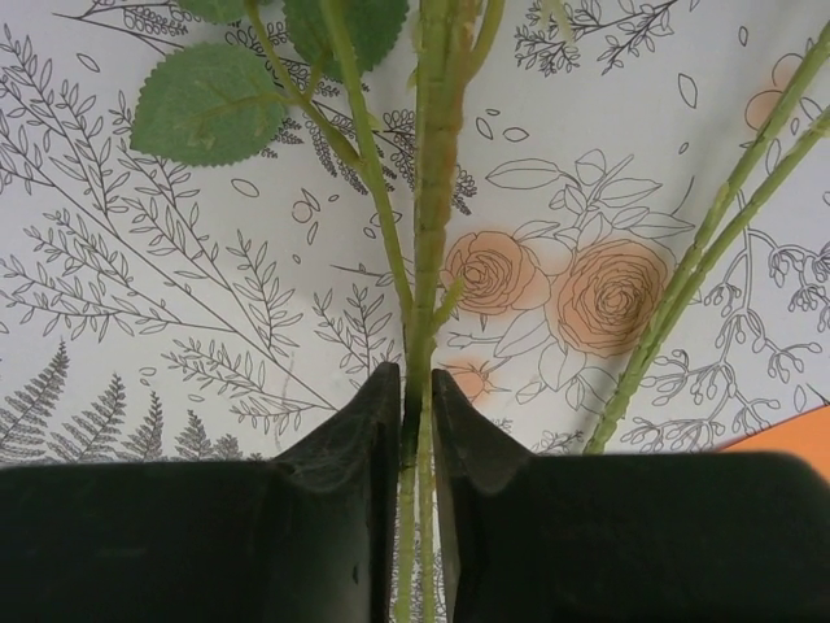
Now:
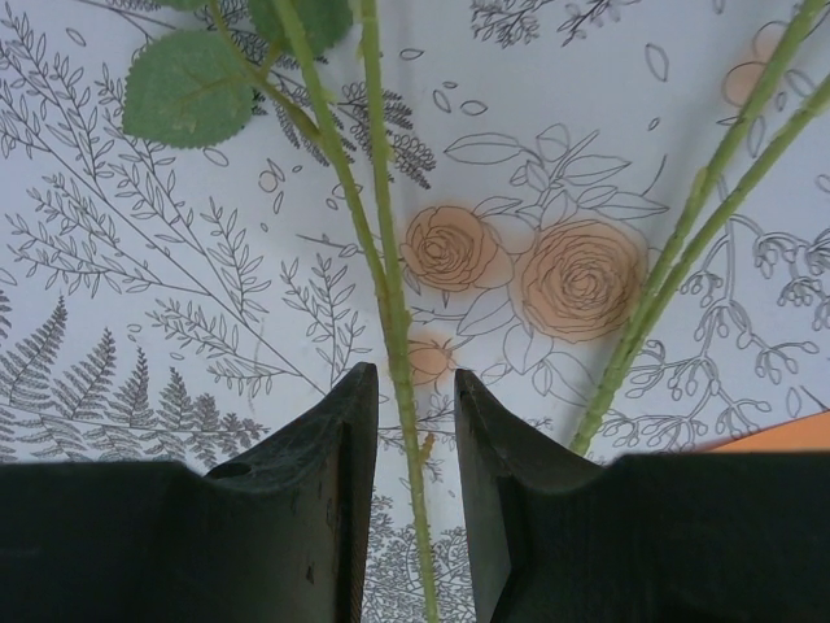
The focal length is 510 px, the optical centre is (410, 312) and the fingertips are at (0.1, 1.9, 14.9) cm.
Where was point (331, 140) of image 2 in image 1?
[371, 167]
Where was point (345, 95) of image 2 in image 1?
[386, 122]
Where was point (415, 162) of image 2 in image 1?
[456, 189]
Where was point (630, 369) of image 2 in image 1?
[654, 377]
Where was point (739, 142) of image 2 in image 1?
[758, 161]
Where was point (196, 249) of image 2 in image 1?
[221, 285]
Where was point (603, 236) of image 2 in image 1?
[635, 255]
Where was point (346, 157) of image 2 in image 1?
[386, 185]
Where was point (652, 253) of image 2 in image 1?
[679, 268]
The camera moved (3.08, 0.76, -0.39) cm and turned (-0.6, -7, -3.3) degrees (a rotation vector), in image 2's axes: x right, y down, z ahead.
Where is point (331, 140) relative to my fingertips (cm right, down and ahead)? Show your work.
Same point in image 1: (371, 167)
Lens distortion: small
With the camera's turn undone = (371, 167) rotated by (0.6, 7, 3.3) degrees = (442, 161)
Parallax in x = 442 − 331 = 111 px
Pixels from centre = 442 − 410 = 32 px
Depth = (focal length × move right − pixels from centre × move ahead) ÷ parallax = (510 × 3.08 − 32 × (-0.39)) ÷ 111 = (1570.8 − (-12.48)) ÷ 111 = 1583.28 ÷ 111 = 14.3 cm
Right of the camera = (x − centre x) × depth ÷ focal length = (331 − 410) × 14.3 ÷ 510 = -2.2 cm
Down from the camera = (y − centre y) × depth ÷ focal length = (140 − 312) × 14.3 ÷ 510 = -4.8 cm
Offset = (right, down, depth) − fingertips = (-2.2, -4.8, 14.3) − (0.1, 1.9, 14.9) = (-2.3, -6.7, -0.6) cm
Would the fingertips close on that exact spot? no
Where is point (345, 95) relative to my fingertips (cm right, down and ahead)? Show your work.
Same point in image 1: (386, 122)
Lens distortion: small
With the camera's turn undone = (386, 122) rotated by (0.6, 7, 3.3) degrees = (460, 116)
Parallax in x = 460 − 345 = 115 px
Pixels from centre = 460 − 410 = 50 px
Depth = (focal length × move right − pixels from centre × move ahead) ÷ parallax = (510 × 3.08 − 50 × (-0.39)) ÷ 115 = (1570.8 − (-19.5)) ÷ 115 = 1590.3 ÷ 115 = 13.8 cm
Right of the camera = (x − centre x) × depth ÷ focal length = (345 − 410) × 13.8 ÷ 510 = -1.8 cm
Down from the camera = (y − centre y) × depth ÷ focal length = (95 − 312) × 13.8 ÷ 510 = -5.9 cm
Offset = (right, down, depth) − fingertips = (-1.8, -5.9, 13.8) − (0.1, 1.9, 14.9) = (-1.9, -7.8, -1.1) cm
Would the fingertips close on that exact spot? no
